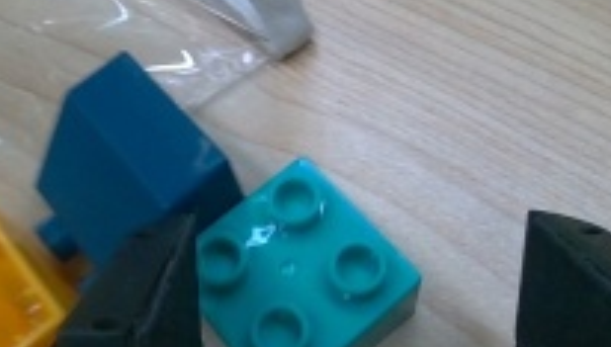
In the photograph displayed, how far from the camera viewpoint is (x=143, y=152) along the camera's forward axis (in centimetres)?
10.5

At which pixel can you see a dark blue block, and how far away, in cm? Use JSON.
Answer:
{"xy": [129, 170], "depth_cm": 10.4}

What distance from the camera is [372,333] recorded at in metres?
0.107

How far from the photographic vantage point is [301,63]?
0.486 feet

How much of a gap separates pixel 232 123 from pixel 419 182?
0.043 meters

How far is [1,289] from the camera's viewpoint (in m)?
0.110

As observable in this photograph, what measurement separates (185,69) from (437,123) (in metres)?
0.058

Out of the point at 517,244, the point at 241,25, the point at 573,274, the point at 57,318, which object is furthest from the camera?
the point at 241,25

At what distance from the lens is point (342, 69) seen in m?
0.146

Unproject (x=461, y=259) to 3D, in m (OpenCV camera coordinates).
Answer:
(0.030, 0.017, 0.124)

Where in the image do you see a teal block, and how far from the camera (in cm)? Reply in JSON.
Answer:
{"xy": [309, 277], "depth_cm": 10.4}

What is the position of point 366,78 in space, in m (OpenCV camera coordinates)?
(0.013, -0.021, 0.145)

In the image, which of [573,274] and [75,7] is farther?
[75,7]

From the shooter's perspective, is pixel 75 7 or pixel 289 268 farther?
pixel 75 7

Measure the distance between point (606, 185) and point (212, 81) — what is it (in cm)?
8.6

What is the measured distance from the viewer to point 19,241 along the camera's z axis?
0.377 feet

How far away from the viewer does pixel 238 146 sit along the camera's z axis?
140 mm

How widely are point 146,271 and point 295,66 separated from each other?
83 mm

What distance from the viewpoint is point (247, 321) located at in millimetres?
102
